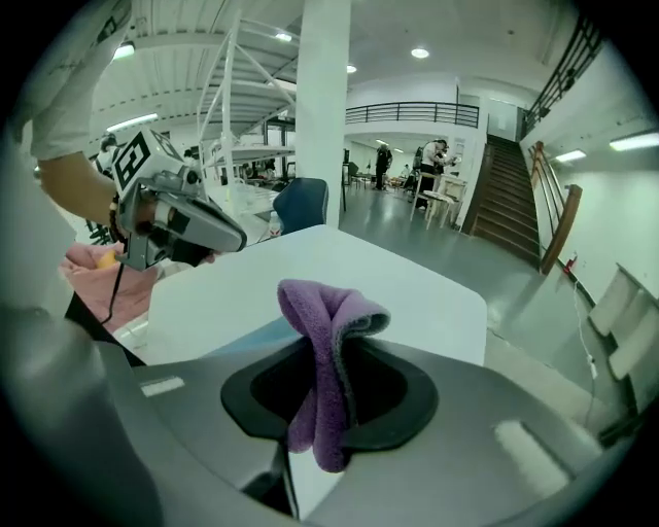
- how much further is pixel (356,148) than pixel (446,199) from the cam
(Unit: m) Leave out the unit.
= 2.80
- distance from camera to pixel (352,149) in m? Leave out the unit.
= 4.38
- Tell me if pixel (371,142) is nearer to the camera than 3 m. Answer yes or no.
= no
- Distance of pixel (255,291) from the lens in m? Leave out the unit.
= 0.30
- Next, the distance between pixel (371,142) and pixel (352,149). (Unit: m) Leave out the unit.
= 0.78
- camera to pixel (224,203) distance pls
(Unit: m) Leave out the unit.
= 1.25
- From the camera, how far is pixel (447,276) in m? Leave out the unit.
= 1.04
